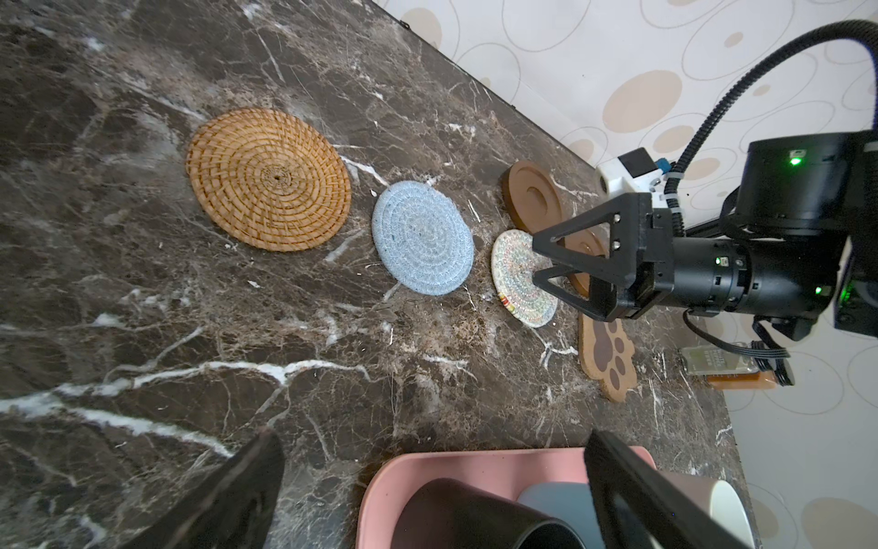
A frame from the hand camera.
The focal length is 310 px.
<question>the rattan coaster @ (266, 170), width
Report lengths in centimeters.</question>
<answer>Looks like 10.5cm.</answer>
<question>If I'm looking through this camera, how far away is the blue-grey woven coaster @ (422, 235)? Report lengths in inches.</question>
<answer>The blue-grey woven coaster @ (422, 235) sits about 11.1in away.</answer>
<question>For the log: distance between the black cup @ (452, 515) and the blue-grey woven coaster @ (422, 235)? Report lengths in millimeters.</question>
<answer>About 197mm, straight-line.</answer>
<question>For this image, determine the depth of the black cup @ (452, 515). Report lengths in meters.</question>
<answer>It's roughly 0.184m from the lens.</answer>
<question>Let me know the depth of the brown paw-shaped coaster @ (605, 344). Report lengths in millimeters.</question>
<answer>It's 404mm away.</answer>
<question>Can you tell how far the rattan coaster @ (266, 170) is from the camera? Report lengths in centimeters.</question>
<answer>I'd say 22.2cm.</answer>
